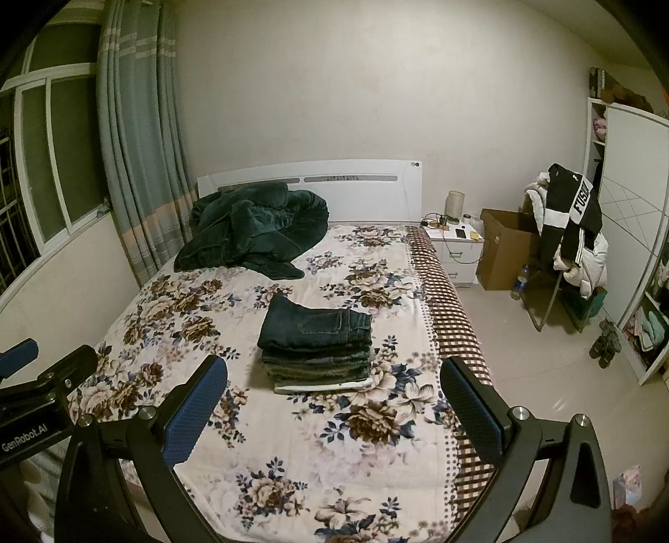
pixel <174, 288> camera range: 1.29 metres
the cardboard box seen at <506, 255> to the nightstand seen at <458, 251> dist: 0.40 metres
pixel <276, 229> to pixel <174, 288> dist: 0.73 metres
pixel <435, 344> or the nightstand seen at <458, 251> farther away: The nightstand seen at <458, 251>
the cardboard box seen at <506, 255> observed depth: 1.64 metres
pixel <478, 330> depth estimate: 1.57 metres
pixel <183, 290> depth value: 1.28 metres
